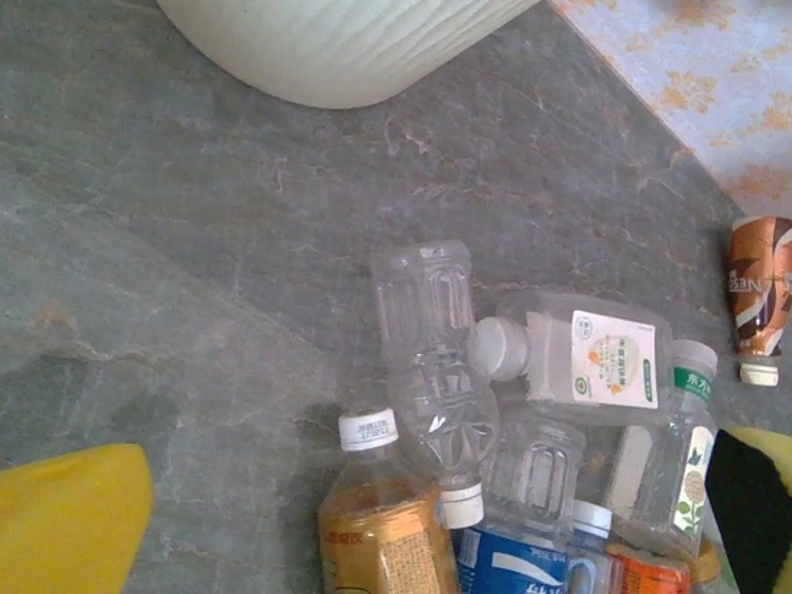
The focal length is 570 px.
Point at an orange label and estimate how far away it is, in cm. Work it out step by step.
Pixel: (392, 551)
Edge pixels: (322, 560), (448, 541)
Size in pixels = √((448 − 322)² + (560 − 541)²) = 127 px
Physical size ≈ 6.4 cm
Depth = focal length × physical size ÷ size in pixels = 570 × 6.4 ÷ 127 = 28.7 cm
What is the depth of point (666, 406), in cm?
41.1
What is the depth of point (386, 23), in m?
0.262
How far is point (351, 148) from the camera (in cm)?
37.3
